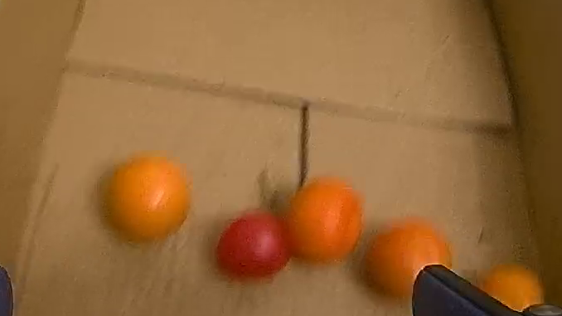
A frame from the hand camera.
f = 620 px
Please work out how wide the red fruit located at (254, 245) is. About 1.3 in, judging by the image.
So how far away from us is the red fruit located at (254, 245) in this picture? Somewhere near 10.5 in.
